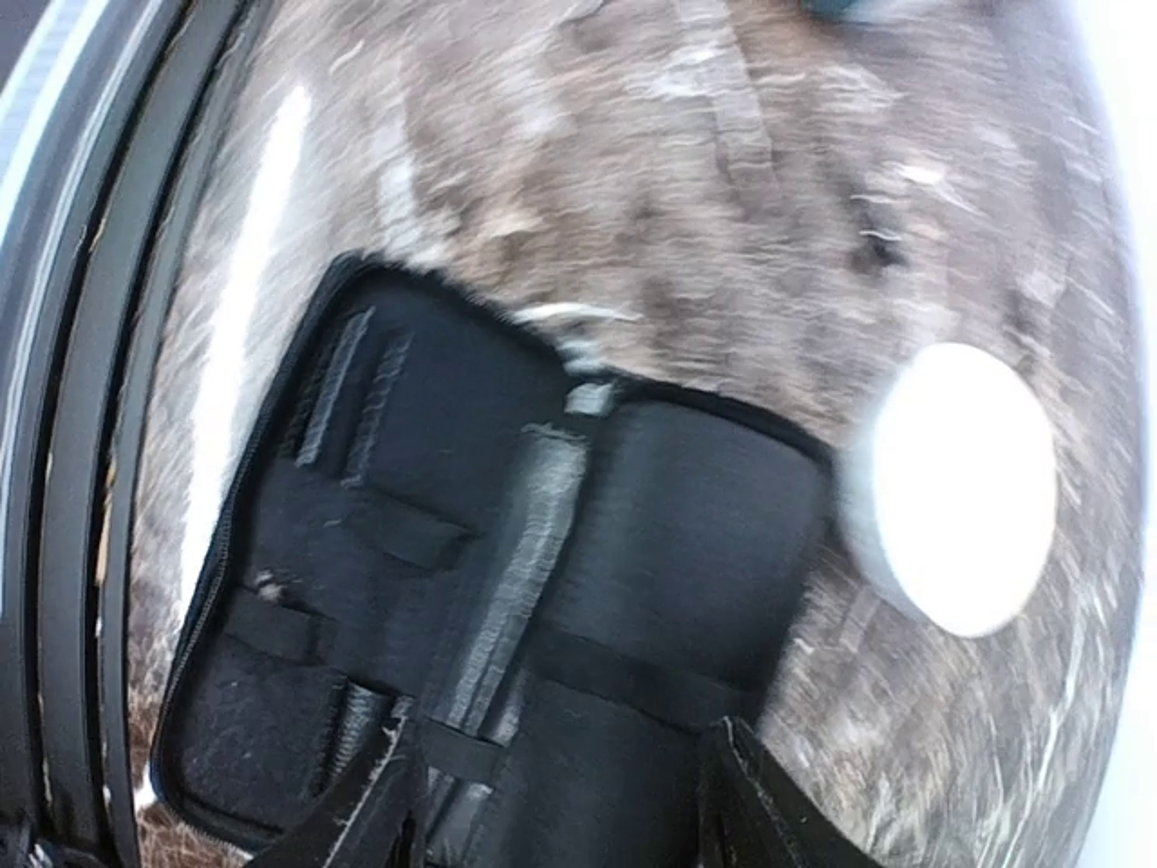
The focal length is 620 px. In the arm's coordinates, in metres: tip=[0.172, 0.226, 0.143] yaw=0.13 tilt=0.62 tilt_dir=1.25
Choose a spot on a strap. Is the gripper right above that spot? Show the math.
Strap: at (689, 700)
Where the gripper would land: (463, 618)
Error right in the image ≈ 0.077 m
Error up in the image ≈ -0.032 m
Image right, in the arm's axes = (cos(yaw), sin(yaw)) = (cos(0.13), sin(0.13)) = (0.992, 0.130)
Image up, in the arm's axes = (-sin(yaw), cos(yaw)) = (-0.130, 0.992)
Move = error right × image right + error up × image up = 0.077 × (0.992, 0.130) + (-0.032) × (-0.130, 0.992) = (0.081, -0.022) m
Target = tip + move = (0.172, 0.226) + (0.081, -0.022) = (0.253, 0.204) m
Length of the move = √(0.081² + (-0.022)²) = 0.084 m
Lined up (within 0.02 m)? 0.084 ≥ 0.02, so no
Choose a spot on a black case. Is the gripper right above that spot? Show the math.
Black case: at (483, 537)
Where the gripper would land: (463, 618)
Error right in the image ≈ 0.008 m
Error up in the image ≈ 0.028 m
Image right, in the arm's axes = (cos(yaw), sin(yaw)) = (cos(0.13), sin(0.13)) = (0.992, 0.130)
Image up, in the arm's axes = (-sin(yaw), cos(yaw)) = (-0.130, 0.992)
Move = error right × image right + error up × image up = 0.008 × (0.992, 0.130) + 0.028 × (-0.130, 0.992) = (0.004, 0.029) m
Target = tip + move = (0.172, 0.226) + (0.004, 0.029) = (0.176, 0.255) m
Length of the move = √(0.004² + 0.029²) = 0.029 m
Lined up (within 0.02 m)? 0.029 ≥ 0.02, so no
